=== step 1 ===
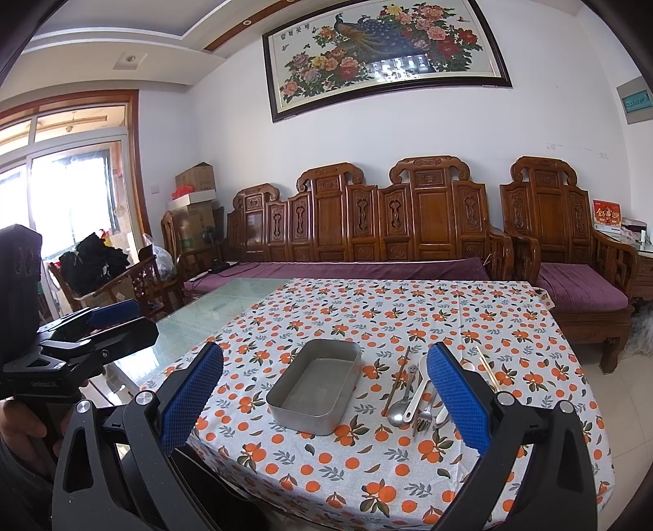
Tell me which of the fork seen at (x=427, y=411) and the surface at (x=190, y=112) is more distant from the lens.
My answer is the surface at (x=190, y=112).
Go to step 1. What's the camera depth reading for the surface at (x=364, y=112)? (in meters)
About 1.46 m from the camera.
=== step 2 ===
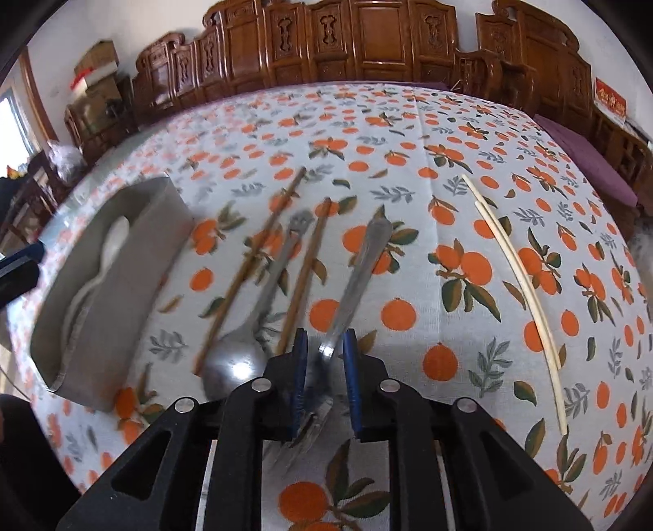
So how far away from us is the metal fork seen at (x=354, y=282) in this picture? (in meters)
0.16 m from the camera.
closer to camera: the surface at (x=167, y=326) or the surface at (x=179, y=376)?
The surface at (x=179, y=376) is closer to the camera.
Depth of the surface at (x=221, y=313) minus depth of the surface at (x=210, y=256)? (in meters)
Depth difference is -0.03 m.
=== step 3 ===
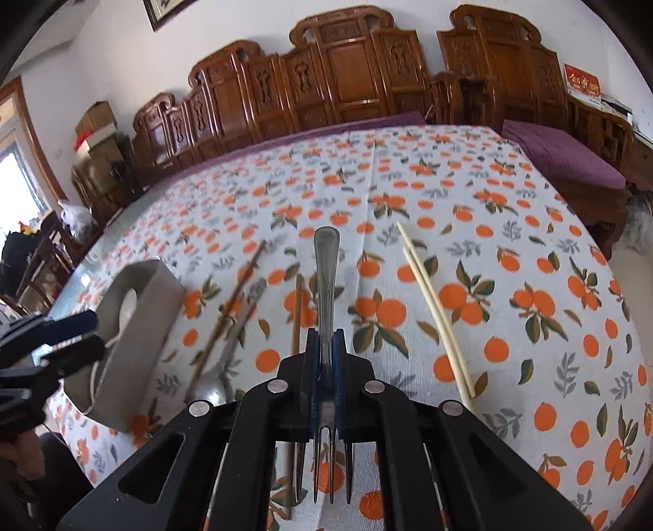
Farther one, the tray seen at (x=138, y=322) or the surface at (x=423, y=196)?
The surface at (x=423, y=196) lies farther out.
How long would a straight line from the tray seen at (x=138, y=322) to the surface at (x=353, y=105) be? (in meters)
That's roughly 1.23 m.
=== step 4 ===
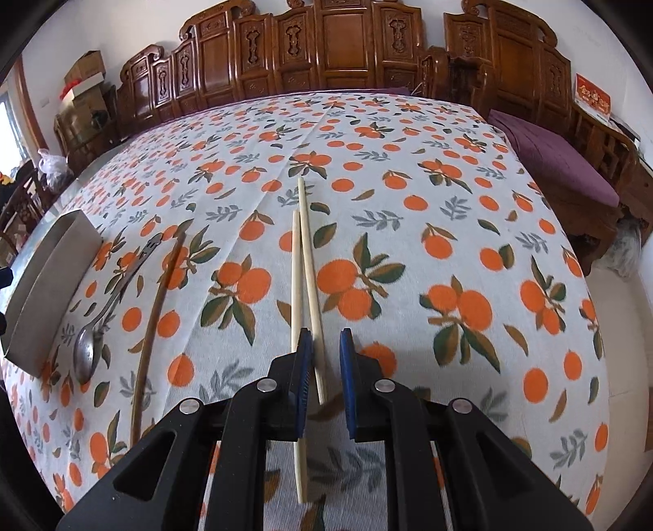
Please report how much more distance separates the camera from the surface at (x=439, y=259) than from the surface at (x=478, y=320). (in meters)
About 0.03 m.
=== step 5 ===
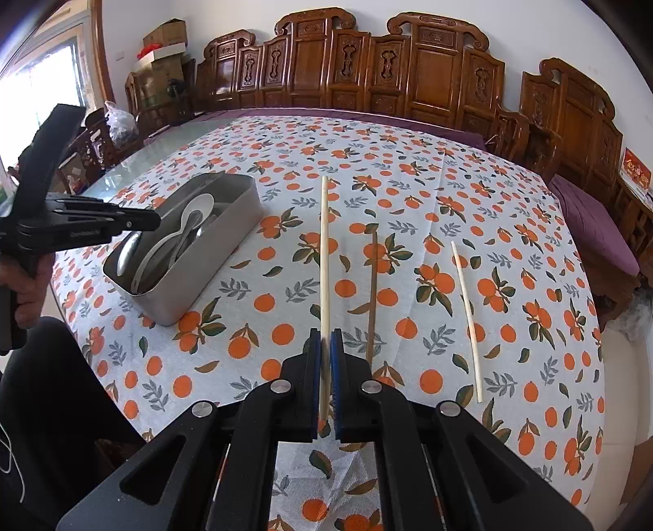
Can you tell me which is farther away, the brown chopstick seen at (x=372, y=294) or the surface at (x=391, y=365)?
My answer is the brown chopstick seen at (x=372, y=294).
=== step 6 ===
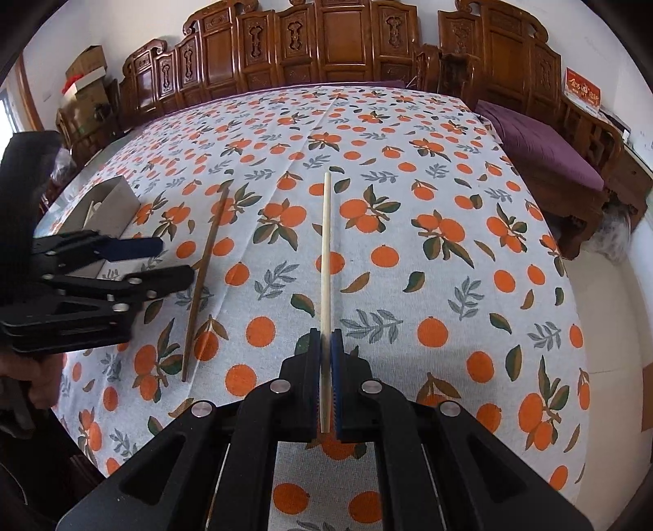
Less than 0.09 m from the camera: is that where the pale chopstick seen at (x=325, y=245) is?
no
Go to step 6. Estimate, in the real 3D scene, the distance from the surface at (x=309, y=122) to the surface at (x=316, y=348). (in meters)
0.38 m
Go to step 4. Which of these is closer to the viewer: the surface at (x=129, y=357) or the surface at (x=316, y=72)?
The surface at (x=129, y=357).
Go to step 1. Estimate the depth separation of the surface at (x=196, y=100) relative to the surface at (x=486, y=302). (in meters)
About 1.39 m further away.
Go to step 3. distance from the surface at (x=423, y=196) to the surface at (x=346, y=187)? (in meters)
approx 0.12 m
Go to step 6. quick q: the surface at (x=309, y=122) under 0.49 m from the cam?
yes
